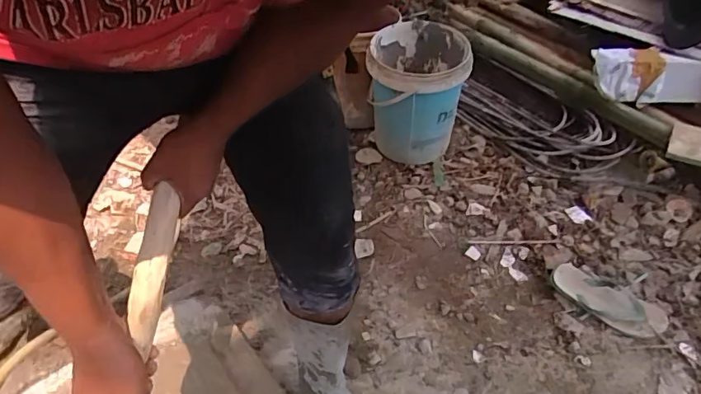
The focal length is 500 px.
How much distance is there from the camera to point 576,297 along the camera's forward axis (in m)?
1.23

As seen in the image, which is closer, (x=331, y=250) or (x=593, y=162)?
(x=331, y=250)

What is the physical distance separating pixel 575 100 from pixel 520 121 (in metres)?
0.21

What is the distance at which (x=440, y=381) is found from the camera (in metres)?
1.09

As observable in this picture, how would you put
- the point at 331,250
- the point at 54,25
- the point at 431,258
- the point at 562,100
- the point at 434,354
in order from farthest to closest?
the point at 562,100 > the point at 431,258 > the point at 434,354 > the point at 331,250 > the point at 54,25

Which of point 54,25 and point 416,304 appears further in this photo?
point 416,304

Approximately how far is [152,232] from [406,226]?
37.24 inches

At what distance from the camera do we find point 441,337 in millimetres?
1190

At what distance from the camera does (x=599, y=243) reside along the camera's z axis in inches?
53.50

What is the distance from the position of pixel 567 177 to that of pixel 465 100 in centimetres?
47.9

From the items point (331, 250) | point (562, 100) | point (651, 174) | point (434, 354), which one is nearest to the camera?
point (331, 250)

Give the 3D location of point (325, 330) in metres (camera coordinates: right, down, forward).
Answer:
(-0.041, 0.219, 0.808)

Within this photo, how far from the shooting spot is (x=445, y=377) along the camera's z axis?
1.10 m

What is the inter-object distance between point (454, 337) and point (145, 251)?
82.5 cm

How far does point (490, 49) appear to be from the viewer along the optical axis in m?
2.00

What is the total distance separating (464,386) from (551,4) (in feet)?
5.19

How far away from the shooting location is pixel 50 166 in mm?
424

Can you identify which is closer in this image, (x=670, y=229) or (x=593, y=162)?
(x=670, y=229)

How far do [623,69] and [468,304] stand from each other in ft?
3.16

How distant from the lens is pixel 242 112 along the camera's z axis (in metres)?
0.58

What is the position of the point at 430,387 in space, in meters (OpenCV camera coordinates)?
(0.173, 0.416, 1.079)

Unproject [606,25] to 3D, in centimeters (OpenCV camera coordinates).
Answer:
(93.0, -62.5, 179.9)

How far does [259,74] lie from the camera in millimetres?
551
